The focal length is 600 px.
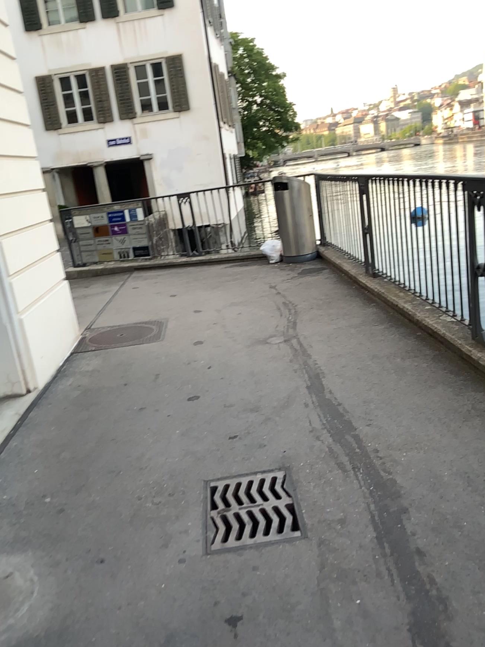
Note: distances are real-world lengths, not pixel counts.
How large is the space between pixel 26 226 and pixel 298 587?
12.0 feet

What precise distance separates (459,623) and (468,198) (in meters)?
2.38

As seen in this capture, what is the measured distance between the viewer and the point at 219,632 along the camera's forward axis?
6.23 ft

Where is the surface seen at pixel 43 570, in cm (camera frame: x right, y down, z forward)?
(-77, 95, 232)

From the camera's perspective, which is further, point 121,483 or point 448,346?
point 448,346

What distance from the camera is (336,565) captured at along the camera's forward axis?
2120 mm

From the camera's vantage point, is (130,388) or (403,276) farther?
(403,276)

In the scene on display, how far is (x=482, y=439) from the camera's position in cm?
277

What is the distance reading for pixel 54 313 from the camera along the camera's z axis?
498 centimetres

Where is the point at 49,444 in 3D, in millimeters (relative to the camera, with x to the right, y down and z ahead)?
(-1096, 686, 3401)

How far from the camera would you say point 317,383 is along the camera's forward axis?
380cm

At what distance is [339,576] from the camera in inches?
81.1

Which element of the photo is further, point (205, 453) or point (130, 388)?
point (130, 388)

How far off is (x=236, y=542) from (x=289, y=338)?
2.56 metres

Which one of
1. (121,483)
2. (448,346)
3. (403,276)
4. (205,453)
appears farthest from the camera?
(403,276)

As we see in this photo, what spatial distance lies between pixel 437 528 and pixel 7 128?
155 inches

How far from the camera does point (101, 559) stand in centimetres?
234

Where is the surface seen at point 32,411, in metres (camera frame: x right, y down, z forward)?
(-1.38, 0.57, 3.94)

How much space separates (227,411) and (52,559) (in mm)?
1424

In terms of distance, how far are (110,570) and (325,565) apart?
81 centimetres

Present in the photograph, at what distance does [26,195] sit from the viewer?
4745 mm

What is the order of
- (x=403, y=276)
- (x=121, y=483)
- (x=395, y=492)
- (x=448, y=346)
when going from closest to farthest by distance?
(x=395, y=492)
(x=121, y=483)
(x=448, y=346)
(x=403, y=276)

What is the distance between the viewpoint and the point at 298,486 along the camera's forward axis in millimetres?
2655
